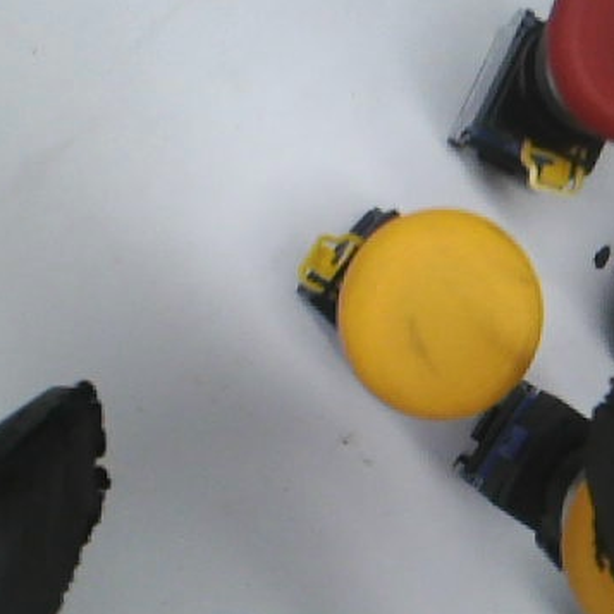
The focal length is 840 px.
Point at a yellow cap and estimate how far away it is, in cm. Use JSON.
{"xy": [439, 303], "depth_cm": 15.2}
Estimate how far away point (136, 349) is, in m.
0.217
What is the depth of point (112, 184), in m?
0.217
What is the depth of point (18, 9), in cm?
21.5
